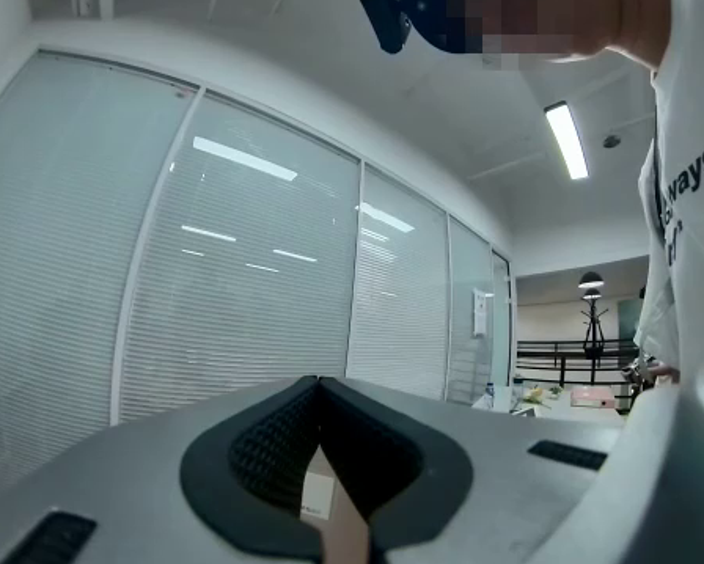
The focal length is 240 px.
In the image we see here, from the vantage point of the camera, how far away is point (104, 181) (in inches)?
24.52

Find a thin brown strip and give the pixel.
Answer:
(344, 552)

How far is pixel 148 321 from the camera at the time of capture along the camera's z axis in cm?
74.4

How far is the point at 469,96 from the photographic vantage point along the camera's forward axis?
211.2cm

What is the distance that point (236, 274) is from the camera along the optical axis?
0.996 m

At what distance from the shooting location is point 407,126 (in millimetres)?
2085

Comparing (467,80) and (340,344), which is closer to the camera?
(340,344)

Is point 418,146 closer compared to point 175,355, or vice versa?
point 175,355

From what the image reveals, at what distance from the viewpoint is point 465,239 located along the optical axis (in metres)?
2.518

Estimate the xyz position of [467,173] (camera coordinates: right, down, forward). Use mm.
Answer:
(1579, -1414, 2875)

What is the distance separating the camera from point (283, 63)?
122.4cm

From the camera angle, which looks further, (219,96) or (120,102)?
(219,96)

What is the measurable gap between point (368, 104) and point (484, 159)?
249.6cm

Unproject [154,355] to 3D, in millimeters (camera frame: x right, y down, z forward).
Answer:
(-779, 318, 749)

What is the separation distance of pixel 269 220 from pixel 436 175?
192.2cm

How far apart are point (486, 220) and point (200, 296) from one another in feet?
11.285

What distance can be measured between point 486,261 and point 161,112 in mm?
3404

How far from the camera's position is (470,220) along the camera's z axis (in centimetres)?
268.0
